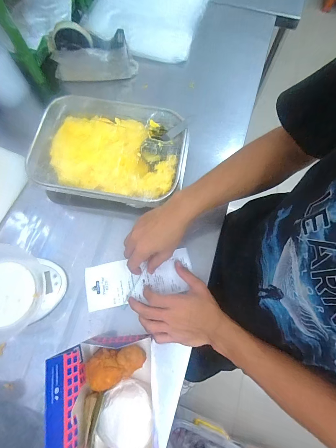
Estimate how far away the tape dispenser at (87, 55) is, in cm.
55.8
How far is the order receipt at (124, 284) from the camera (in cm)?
45.3
